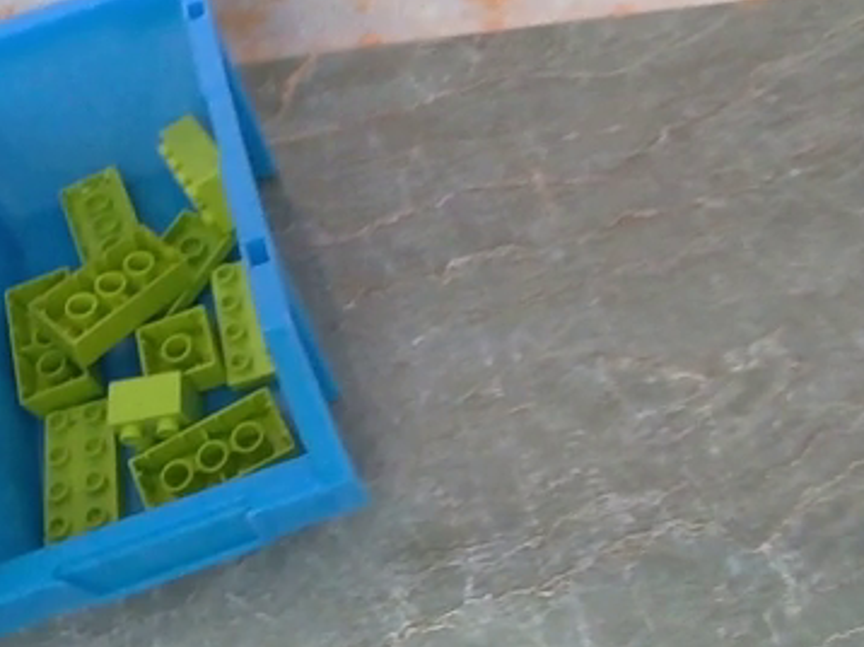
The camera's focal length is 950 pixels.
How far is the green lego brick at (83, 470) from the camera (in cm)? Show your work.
True size ≈ 3.2 cm
Opposite edges: (44, 470), (117, 470)
Size in the image = 117 - 44 = 73 px
Depth = focal length × true size / size in the image = 950 × 3.2 / 73 = 41.6 cm
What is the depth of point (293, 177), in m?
0.49
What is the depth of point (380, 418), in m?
0.41
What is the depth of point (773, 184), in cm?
44.7
